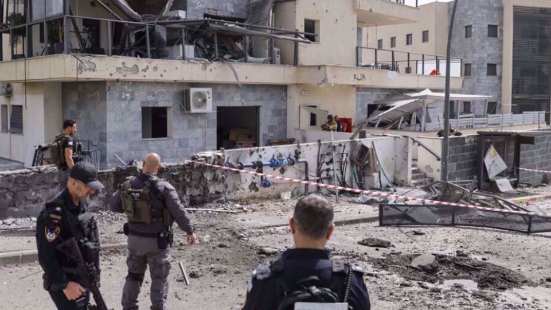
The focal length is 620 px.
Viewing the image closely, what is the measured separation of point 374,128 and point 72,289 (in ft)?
62.3

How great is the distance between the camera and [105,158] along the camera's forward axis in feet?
52.0

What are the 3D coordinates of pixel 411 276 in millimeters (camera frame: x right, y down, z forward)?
(1768, 1585, 8019)

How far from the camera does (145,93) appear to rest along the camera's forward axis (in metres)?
16.5

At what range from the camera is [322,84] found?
20227 mm

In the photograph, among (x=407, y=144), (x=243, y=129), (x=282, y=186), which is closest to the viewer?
(x=282, y=186)

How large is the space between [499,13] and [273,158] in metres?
35.3

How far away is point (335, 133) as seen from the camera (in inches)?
759

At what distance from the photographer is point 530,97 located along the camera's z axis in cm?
4529

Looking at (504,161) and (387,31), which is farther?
(387,31)

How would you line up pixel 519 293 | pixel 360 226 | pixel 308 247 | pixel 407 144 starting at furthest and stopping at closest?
1. pixel 407 144
2. pixel 360 226
3. pixel 519 293
4. pixel 308 247

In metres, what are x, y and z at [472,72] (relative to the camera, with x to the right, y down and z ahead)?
(14.03, -5.91, 43.95)

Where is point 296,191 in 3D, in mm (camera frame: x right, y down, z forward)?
(501, 861, 14565)

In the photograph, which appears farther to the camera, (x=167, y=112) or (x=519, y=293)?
(x=167, y=112)

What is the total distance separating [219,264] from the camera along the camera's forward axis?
854cm

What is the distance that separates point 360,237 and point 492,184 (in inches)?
374

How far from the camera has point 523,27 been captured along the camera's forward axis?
44279 millimetres

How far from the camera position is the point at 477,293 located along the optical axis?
7.32m

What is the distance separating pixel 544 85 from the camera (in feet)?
151

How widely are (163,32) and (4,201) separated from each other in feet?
27.2

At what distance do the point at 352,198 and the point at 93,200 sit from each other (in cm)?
637

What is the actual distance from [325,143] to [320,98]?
6611mm
